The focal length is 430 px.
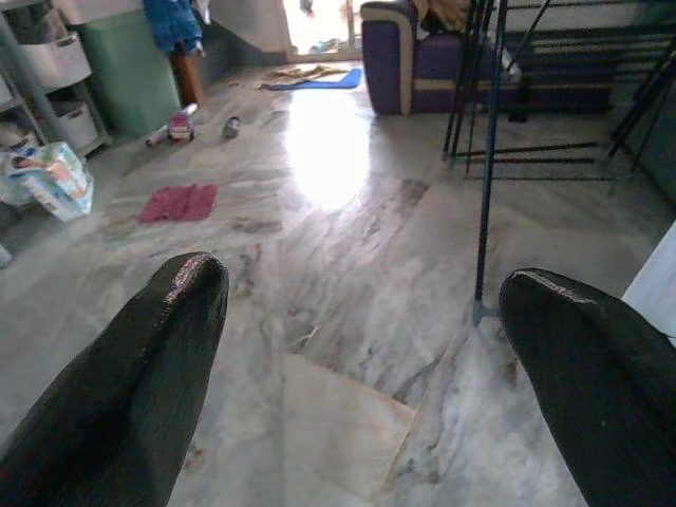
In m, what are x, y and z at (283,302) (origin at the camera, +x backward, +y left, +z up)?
(-1.152, 0.154, -0.132)

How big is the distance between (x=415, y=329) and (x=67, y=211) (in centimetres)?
133.9

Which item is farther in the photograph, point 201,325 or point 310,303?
point 310,303

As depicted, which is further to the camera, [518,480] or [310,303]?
[310,303]

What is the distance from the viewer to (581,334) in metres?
0.074

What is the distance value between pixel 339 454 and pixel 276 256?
0.642 metres

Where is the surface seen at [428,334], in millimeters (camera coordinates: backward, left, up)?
(-1030, -210, -195)

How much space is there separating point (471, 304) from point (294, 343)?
1.499ft

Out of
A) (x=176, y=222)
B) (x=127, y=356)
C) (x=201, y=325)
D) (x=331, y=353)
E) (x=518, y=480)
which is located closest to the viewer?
(x=127, y=356)

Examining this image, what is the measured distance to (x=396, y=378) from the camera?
94.5cm

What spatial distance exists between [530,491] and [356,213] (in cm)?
93.3

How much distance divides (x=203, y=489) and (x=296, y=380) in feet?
0.902

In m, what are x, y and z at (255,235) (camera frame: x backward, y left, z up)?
(-1.400, 0.280, 0.059)

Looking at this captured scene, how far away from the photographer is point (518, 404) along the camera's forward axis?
873 mm

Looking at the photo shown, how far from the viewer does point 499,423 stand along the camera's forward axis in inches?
33.36

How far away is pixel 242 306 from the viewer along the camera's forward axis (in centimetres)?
115.4

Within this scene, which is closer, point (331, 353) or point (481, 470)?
point (481, 470)

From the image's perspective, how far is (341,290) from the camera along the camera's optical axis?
1.170 metres

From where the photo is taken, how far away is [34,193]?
1.497m

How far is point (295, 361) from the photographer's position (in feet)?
3.288

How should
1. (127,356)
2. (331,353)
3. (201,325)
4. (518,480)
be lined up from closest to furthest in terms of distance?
(127,356) < (201,325) < (518,480) < (331,353)

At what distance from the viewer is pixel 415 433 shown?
84.6cm

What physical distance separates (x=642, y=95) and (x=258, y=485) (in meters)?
1.476
